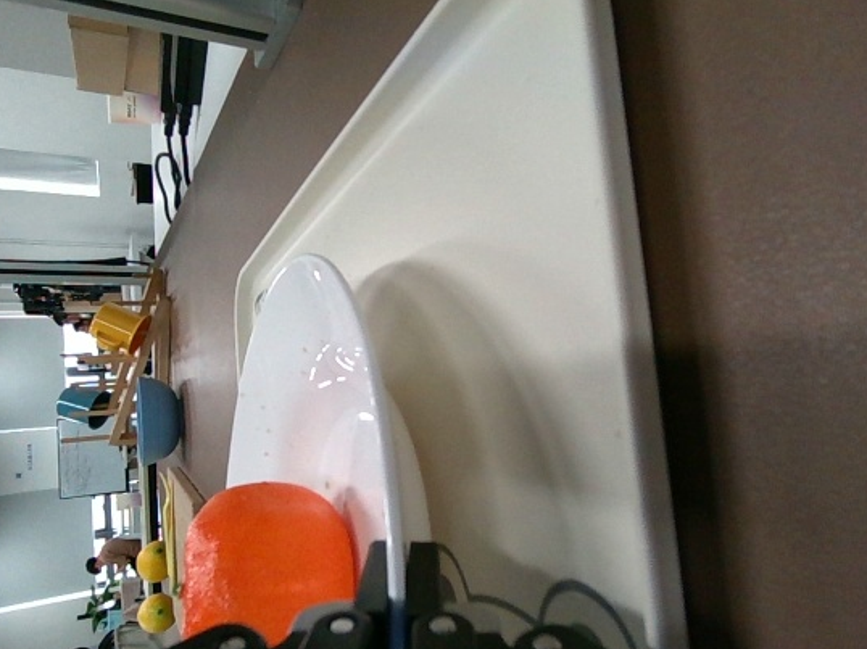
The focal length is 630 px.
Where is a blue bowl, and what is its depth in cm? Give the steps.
Position in the image: (158, 408)
Edge pixels: (160, 382), (160, 459)
Apparent size = 459 - 382 = 77 px
Actual size ≈ 11.4 cm
Distance from the camera = focal length × actual size / apparent size = 630 × 11.4 / 77 = 93.3 cm
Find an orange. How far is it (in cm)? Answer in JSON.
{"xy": [269, 548], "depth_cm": 21.4}
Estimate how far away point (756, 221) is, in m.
0.10
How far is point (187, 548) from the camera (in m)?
0.23
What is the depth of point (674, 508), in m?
0.12
